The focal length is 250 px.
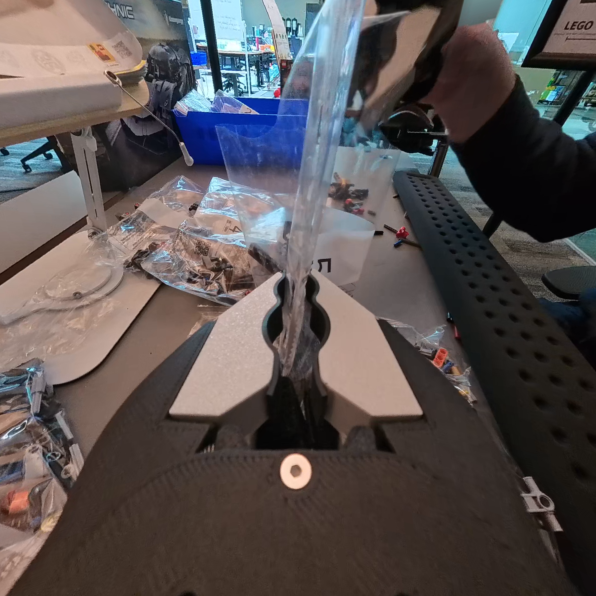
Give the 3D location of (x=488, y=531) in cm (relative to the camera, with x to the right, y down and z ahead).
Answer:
(3.2, 3.9, 4.2)

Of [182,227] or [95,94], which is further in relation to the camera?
[182,227]

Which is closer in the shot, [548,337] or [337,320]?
[337,320]

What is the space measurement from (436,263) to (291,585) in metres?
0.341

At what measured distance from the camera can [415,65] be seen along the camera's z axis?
189 mm

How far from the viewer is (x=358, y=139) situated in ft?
0.697

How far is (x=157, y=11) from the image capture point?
484mm

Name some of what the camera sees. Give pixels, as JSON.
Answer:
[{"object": "clear bag", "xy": [309, 180]}]

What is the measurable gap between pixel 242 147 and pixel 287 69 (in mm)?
1767

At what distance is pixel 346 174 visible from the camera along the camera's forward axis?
0.703ft

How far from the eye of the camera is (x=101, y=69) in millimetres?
224

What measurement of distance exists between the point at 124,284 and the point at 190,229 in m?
0.097

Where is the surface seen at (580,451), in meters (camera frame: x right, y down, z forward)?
(0.185, 0.100, 0.163)

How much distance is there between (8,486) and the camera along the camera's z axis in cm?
14.3

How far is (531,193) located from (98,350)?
1.695ft

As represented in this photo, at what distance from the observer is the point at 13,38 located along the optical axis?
0.179m

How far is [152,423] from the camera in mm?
61

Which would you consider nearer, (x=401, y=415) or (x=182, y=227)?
(x=401, y=415)
